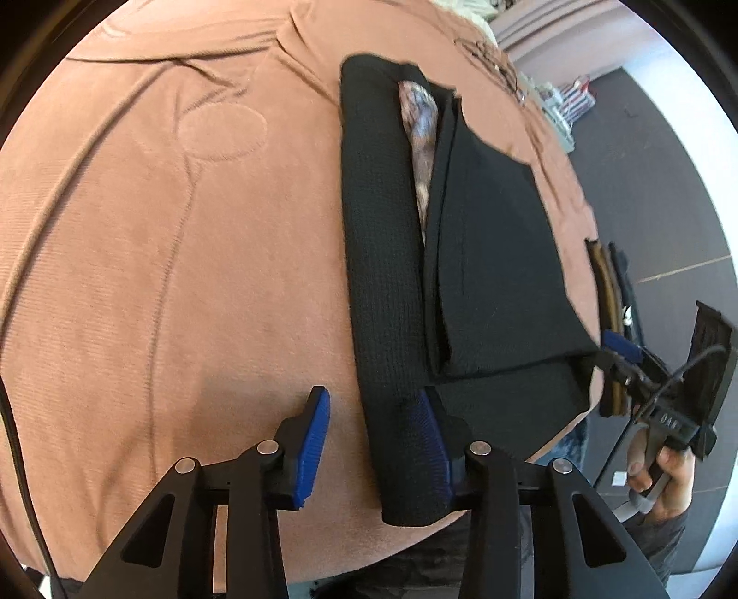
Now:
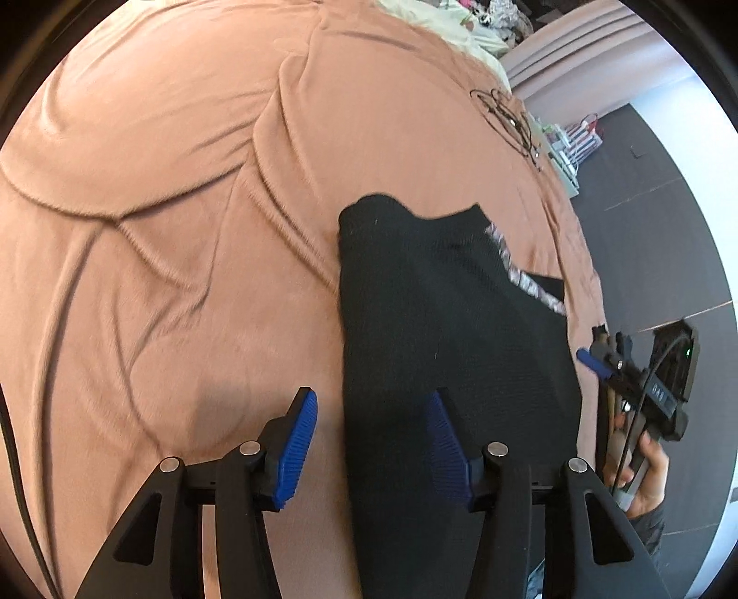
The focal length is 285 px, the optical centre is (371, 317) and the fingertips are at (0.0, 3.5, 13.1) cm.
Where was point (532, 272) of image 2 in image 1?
[509, 155]
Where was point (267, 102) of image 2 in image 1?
[284, 23]
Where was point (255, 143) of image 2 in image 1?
[277, 39]
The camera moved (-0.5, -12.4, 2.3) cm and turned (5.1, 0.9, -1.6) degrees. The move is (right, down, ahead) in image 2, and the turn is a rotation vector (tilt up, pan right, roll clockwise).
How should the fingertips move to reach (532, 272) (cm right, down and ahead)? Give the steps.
Match in image 1: (509, 155)
Lens distortion: too large to triangulate
Depth by eye ≈ 29.5 cm
Right of the camera ≈ 19.0 cm
Down from the camera ≈ -5.4 cm
Offset = (right, down, depth) - fingertips = (19.0, -5.4, 29.5) - (0.0, 3.5, 13.1) = (19.0, -8.9, 16.4) cm
Would closing now pinch that exact spot? no
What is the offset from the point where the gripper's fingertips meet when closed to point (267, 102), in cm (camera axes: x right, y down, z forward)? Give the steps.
Match in image 1: (284, 23)
Lens distortion: too large to triangulate
Depth by eye ≈ 15.8 cm
Right of the camera ≈ -7.8 cm
Down from the camera ≈ -16.2 cm
Offset = (right, down, depth) - fingertips = (-7.8, -16.2, 15.8) - (0.0, 3.5, 13.1) = (-7.8, -19.7, 2.7) cm
Would closing now pinch that exact spot? no
